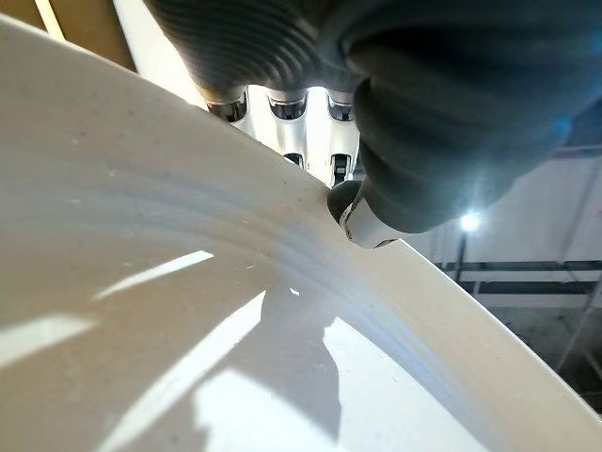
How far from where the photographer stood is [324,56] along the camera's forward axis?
0.221 ft

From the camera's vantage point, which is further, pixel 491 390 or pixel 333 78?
pixel 491 390

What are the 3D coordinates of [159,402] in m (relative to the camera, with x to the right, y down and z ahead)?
(-0.049, 0.053, 0.098)

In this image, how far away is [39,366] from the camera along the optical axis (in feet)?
0.284

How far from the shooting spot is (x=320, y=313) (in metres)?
0.143

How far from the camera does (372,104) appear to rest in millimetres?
67

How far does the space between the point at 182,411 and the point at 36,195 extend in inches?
3.38

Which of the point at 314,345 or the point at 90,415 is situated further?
the point at 314,345

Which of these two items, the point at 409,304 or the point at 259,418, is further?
the point at 409,304

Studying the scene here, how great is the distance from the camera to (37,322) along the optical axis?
0.091m

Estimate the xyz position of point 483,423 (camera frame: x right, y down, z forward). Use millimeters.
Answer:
(95, 98, 160)

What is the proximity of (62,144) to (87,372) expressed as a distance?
0.074 metres

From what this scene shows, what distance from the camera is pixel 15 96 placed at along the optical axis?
0.084m

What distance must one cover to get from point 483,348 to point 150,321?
0.165m

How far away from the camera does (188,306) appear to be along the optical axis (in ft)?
0.379

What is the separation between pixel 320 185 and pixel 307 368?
3.19 inches

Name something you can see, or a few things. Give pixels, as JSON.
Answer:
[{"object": "plate", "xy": [169, 310]}]

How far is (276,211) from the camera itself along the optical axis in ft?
0.439
